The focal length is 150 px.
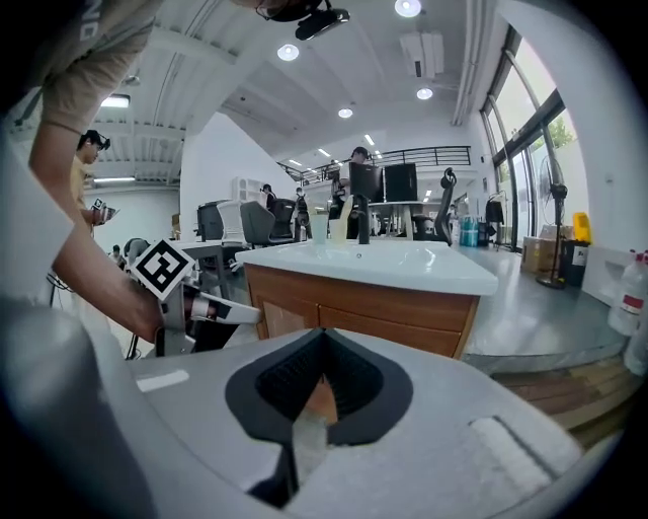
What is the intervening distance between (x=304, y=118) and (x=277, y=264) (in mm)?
7325

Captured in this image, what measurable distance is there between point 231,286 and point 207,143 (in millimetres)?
2997

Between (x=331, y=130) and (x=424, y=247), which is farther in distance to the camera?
(x=331, y=130)

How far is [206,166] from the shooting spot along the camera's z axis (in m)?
2.236

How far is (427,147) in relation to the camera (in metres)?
4.202

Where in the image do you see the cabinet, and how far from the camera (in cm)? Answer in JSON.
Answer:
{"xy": [365, 308], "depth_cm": 26.4}

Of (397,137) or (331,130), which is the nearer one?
(397,137)

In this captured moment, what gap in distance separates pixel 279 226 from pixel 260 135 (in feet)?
21.748

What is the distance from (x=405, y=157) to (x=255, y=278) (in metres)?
6.447

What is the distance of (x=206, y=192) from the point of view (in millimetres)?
2311

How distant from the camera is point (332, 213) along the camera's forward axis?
2091 millimetres

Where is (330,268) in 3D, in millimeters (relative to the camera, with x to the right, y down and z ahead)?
(8, 21, 265)

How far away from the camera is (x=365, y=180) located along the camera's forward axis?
1461 mm

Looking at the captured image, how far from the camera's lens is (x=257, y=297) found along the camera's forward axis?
0.447 metres

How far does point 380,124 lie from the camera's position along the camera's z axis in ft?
15.750

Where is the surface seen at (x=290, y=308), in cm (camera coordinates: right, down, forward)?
(-9.2, 13.4, 37.5)

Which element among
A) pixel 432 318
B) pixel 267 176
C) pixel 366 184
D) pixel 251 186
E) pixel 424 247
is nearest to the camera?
pixel 432 318

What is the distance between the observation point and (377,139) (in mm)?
5186
